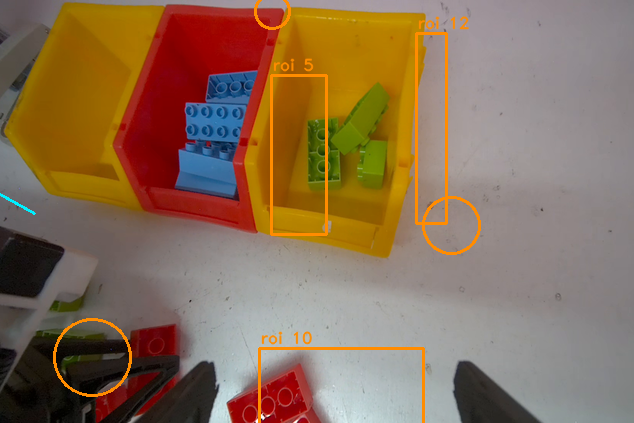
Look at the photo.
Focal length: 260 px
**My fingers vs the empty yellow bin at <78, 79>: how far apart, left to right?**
27.3 cm to the left

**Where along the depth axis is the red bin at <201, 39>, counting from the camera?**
26.0 cm

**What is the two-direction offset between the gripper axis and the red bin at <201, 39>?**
12.9 cm to the left; 13.0 cm up

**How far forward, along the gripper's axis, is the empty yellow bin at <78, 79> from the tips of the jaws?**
26.0 cm

